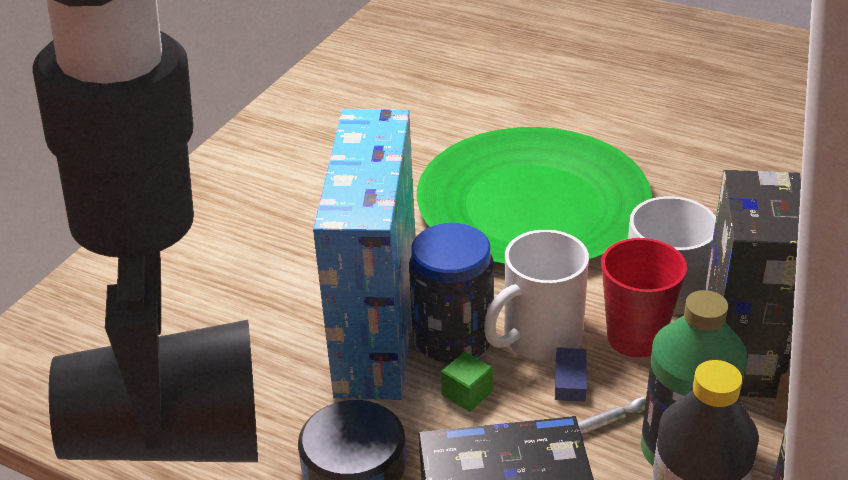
<question>Where along the depth axis is the block @ [570, 374], counting from the camera? A rough figure will do. Tell me briefly.</question>
<answer>Close to 98 centimeters.</answer>
<question>closer to camera: the plate @ [534, 187] or the cube @ [467, 381]? Tell me briefly.</question>
<answer>Going with the cube.</answer>
<question>From the camera's point of view, which is nearer: the box @ [758, 269] or the surface at [54, 30]? Tell me briefly.</question>
<answer>The surface at [54, 30] is closer.</answer>
<question>What distance separates the cube @ [467, 381] from the surface at [365, 294]? A rough figure will do. Tell me briefly.</question>
<answer>roughly 12 centimeters</answer>
<question>The surface at [438, 363] — depth? A rough figure will do. Tell me briefly.</question>
<answer>The surface at [438, 363] sits about 102 centimeters away.</answer>
<question>Tell me by how much the surface at [532, 218] is farther from the camera than the surface at [835, 307]. A rough figure will do. Tell me briefly.</question>
<answer>It's 60 centimeters farther away.</answer>
<question>What distance is the surface at [13, 474] from the camera at? A rough figure will do. Tell me briefly.</question>
<answer>It's about 201 centimeters away.</answer>
<question>Give the depth of the surface at [365, 294] relative to the camera. A rough figure will do. Tell me briefly.</question>
<answer>About 91 centimeters.</answer>
